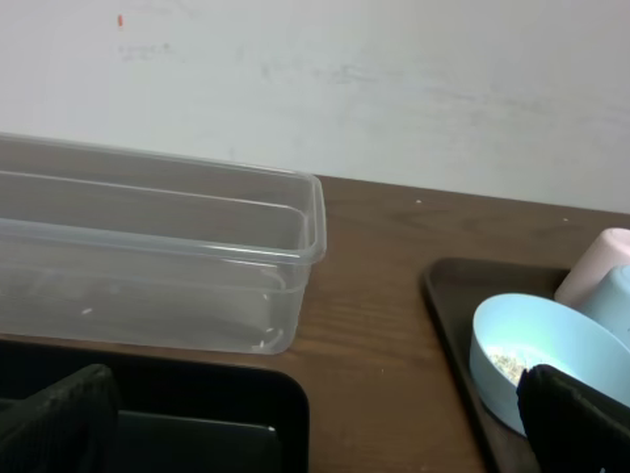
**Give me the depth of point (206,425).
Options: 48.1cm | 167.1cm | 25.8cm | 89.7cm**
25.8cm

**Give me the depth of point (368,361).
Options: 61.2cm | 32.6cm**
32.6cm

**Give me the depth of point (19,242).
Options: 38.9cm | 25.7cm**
25.7cm

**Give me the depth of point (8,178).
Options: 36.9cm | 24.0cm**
36.9cm

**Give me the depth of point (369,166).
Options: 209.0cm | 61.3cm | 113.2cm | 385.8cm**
61.3cm

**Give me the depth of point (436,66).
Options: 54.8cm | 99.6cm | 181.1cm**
54.8cm

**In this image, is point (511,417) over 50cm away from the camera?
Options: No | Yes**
No

